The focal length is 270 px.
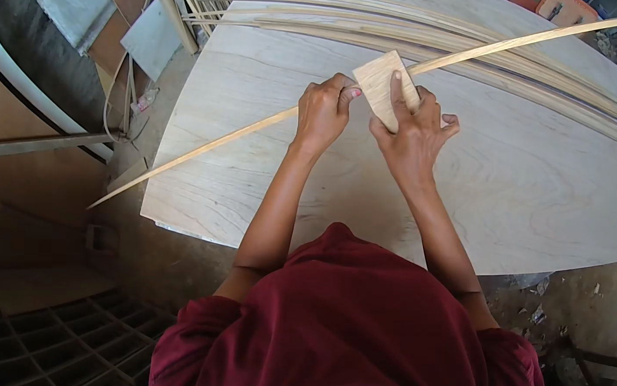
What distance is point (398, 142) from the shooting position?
297 millimetres

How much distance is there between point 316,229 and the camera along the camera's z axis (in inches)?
23.20

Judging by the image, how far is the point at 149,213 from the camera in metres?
0.623

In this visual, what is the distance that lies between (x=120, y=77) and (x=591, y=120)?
8.668ft

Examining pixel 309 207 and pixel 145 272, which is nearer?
pixel 309 207

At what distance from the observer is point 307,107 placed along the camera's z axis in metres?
0.332

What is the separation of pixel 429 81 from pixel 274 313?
0.729 m

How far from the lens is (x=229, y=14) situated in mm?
780

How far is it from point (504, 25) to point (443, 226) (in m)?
0.991

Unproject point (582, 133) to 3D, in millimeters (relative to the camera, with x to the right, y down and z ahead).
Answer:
(1022, -184, 590)

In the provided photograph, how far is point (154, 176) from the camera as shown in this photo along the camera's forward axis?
0.640m

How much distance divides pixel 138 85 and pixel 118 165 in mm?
562

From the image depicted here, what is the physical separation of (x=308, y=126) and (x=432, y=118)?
155mm

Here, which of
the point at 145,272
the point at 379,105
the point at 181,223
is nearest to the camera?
the point at 379,105

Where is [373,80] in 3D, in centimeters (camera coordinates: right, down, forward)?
(7.9, -14.0, 30.7)

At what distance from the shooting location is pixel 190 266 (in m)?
1.328

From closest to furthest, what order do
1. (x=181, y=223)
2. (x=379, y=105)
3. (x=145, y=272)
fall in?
(x=379, y=105) < (x=181, y=223) < (x=145, y=272)

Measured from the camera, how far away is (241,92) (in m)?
0.694

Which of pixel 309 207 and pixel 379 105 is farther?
pixel 309 207

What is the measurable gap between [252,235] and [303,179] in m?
0.105

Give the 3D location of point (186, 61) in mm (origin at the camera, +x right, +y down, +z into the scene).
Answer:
(-916, -893, 1614)

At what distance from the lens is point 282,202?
13.93 inches
